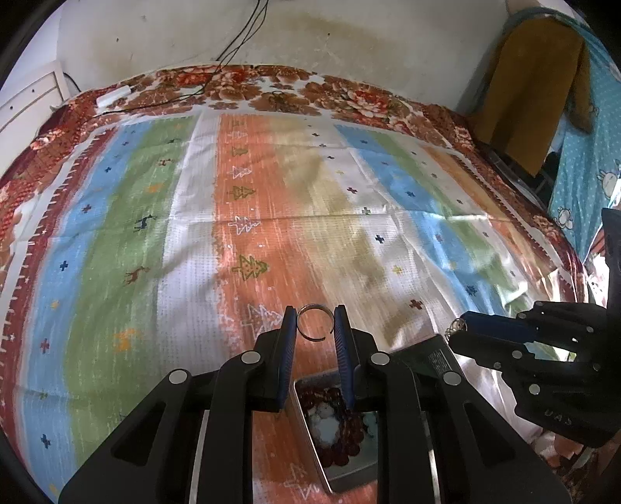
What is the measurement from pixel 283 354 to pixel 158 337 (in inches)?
6.84

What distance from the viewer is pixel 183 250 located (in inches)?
10.05

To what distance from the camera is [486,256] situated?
1.327 ft

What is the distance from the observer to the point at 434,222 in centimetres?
41.9

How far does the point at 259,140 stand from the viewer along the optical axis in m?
0.460

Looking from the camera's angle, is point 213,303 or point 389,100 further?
point 389,100

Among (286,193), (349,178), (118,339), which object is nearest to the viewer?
(118,339)

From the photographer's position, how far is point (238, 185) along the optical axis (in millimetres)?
355

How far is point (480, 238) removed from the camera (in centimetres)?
44.5

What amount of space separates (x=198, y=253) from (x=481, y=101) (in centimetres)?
145.4

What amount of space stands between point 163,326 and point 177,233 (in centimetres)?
12.5

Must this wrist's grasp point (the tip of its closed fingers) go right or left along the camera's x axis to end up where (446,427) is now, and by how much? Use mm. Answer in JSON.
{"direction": "right", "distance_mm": 38}

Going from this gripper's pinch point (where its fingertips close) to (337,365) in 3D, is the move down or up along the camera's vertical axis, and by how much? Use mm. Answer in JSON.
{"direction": "down", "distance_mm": 73}

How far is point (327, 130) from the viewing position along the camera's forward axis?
1.892 feet

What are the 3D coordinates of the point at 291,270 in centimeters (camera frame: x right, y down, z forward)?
(-2.7, 1.7, 28.1)

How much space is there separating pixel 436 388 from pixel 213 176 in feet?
1.316

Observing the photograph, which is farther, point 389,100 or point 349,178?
point 389,100

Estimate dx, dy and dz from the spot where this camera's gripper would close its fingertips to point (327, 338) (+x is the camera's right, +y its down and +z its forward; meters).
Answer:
(0.013, 0.050, 0.103)

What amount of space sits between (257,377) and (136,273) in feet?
0.777

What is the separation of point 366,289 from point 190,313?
205mm

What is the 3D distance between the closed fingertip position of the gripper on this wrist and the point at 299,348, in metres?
0.107

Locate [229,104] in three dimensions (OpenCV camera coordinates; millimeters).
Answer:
(-255, -452, 574)

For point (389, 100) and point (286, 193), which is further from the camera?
point (389, 100)

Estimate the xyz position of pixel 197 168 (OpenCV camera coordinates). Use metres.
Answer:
(-0.203, -0.152, 0.360)

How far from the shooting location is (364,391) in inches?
2.63

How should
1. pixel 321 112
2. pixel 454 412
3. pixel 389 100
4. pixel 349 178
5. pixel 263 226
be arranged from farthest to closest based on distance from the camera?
pixel 389 100, pixel 321 112, pixel 349 178, pixel 263 226, pixel 454 412

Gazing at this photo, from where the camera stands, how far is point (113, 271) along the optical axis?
0.681 feet
